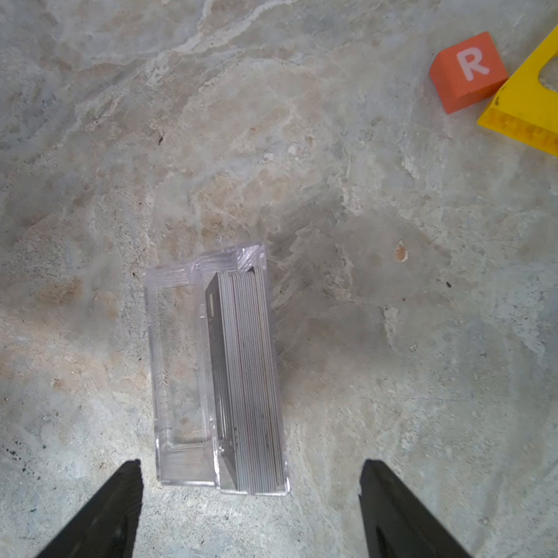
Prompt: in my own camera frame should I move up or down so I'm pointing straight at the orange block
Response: up

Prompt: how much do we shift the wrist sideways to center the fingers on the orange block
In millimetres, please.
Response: 127 right

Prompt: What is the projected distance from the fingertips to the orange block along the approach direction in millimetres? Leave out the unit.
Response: 160

